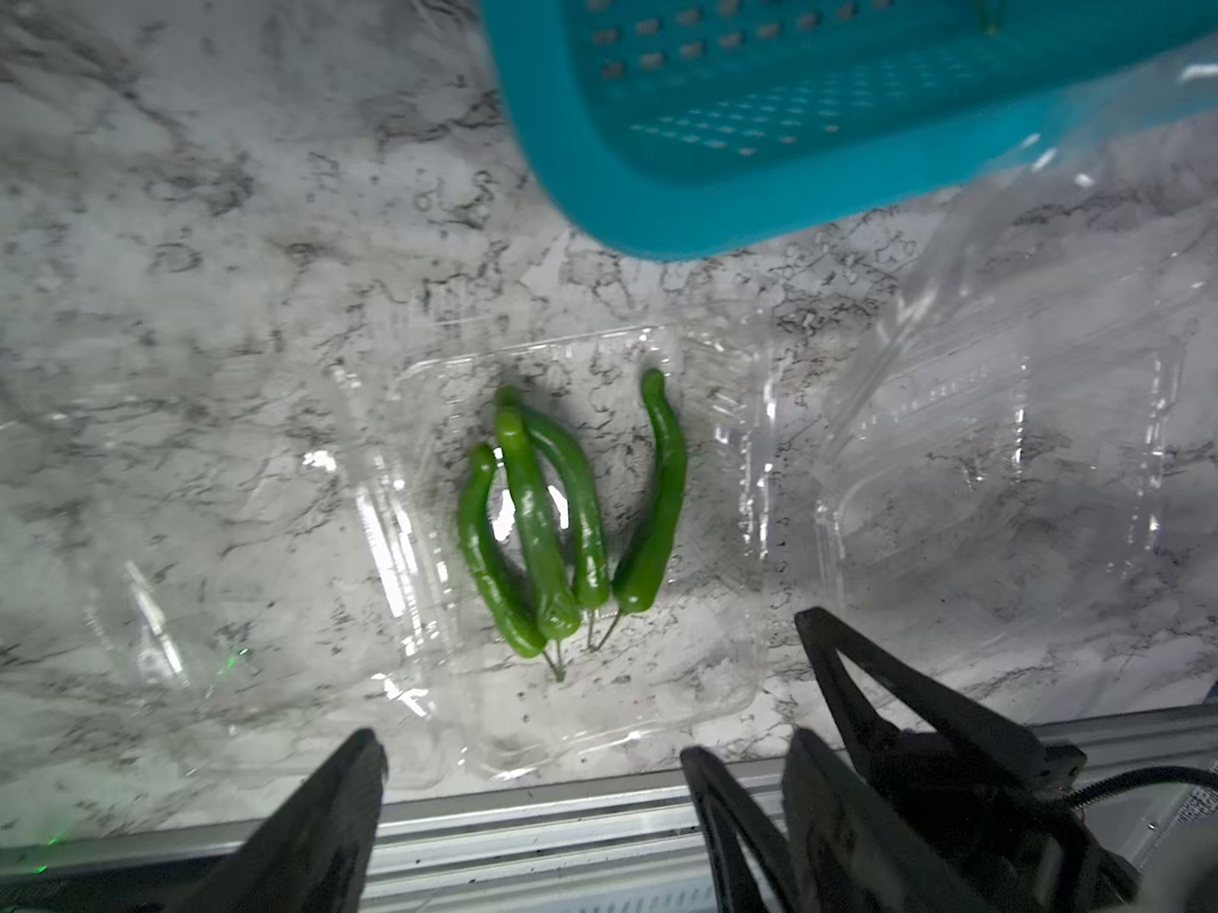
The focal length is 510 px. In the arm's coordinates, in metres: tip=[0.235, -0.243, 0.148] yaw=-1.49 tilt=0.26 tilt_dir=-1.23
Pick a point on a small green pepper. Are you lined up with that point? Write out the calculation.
Small green pepper: at (492, 578)
Going straight down, the gripper lands at: (489, 464)
Offset right in the picture ~ -0.003 m
Offset up in the picture ~ -0.047 m
Picture right, in the arm's axes = (cos(yaw), sin(yaw)) = (cos(-1.49), sin(-1.49)) = (0.081, -0.997)
Picture up, in the arm's axes = (-sin(yaw), cos(yaw)) = (0.997, 0.081)
Move = offset right * picture right + offset up * picture up = -0.003 * (0.081, -0.997) + (-0.047) * (0.997, 0.081) = (-0.047, -0.001) m
New position = tip + move = (0.235, -0.243) + (-0.047, -0.001) = (0.188, -0.244) m
Distance to move = sqrt((-0.047)**2 + (-0.001)**2) = 0.047 m
Lined up (within 0.02 m)? 0.047 >= 0.02, so no
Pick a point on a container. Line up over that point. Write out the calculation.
Container: at (675, 670)
Going straight down, the gripper lands at: (489, 464)
Offset right in the picture ~ 0.096 m
Offset up in the picture ~ -0.131 m
Picture right, in the arm's axes = (cos(yaw), sin(yaw)) = (cos(-1.49), sin(-1.49)) = (0.081, -0.997)
Picture up, in the arm's axes = (-sin(yaw), cos(yaw)) = (0.997, 0.081)
Move = offset right * picture right + offset up * picture up = 0.096 * (0.081, -0.997) + (-0.131) * (0.997, 0.081) = (-0.123, -0.106) m
New position = tip + move = (0.235, -0.243) + (-0.123, -0.106) = (0.112, -0.349) m
Distance to move = sqrt((-0.123)**2 + (-0.106)**2) = 0.162 m
Already lined up (within 0.02 m)? 0.162 >= 0.02, so no
